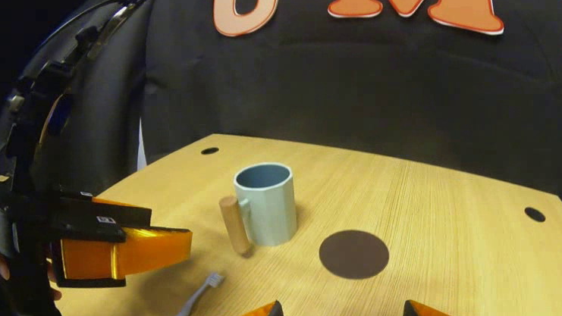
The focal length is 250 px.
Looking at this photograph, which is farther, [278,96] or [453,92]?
[278,96]

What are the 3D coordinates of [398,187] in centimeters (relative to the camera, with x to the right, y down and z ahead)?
(23.6, 6.3, 44.6)

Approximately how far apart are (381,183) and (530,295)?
376 mm

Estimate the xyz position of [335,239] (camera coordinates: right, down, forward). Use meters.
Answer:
(0.076, 0.133, 0.323)

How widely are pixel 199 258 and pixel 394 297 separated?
0.275 m

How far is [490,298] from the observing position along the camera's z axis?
16.3cm

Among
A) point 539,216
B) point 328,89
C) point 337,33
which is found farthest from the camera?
point 328,89

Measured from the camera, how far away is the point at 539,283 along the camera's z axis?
14.3cm

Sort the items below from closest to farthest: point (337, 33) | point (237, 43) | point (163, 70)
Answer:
point (337, 33), point (237, 43), point (163, 70)

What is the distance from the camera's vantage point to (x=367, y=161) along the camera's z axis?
57.2cm

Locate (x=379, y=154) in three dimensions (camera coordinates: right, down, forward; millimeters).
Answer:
(253, -15, 595)

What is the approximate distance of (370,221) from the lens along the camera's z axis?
0.357 metres

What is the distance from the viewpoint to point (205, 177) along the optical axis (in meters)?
0.590

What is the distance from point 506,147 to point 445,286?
41.5cm

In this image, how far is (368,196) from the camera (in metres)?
0.428

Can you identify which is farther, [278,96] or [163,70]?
[163,70]

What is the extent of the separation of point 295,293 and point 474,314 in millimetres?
221

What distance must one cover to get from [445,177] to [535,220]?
0.797 feet

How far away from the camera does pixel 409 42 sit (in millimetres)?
414

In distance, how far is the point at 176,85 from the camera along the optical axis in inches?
33.47

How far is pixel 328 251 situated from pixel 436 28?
0.521 m

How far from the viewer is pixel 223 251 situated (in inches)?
12.97

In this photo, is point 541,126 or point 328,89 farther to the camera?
point 328,89
